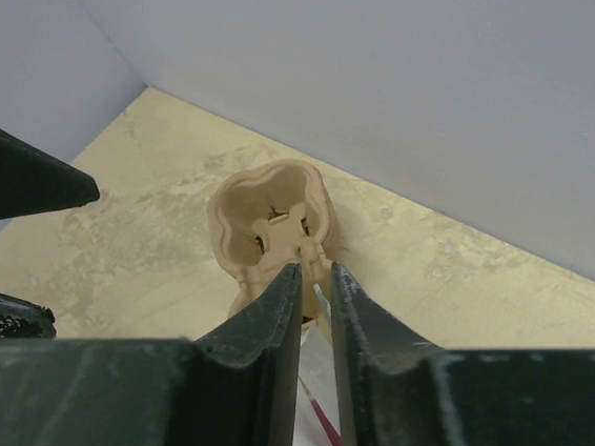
Measured from the camera, the spot at (123, 92) is 65.3 cm away.
The distance between the camera and the spot at (438, 167) comes out to 33.2 cm.
Going straight from the spot at (123, 92) to the spot at (394, 264) covers 51.6 cm.
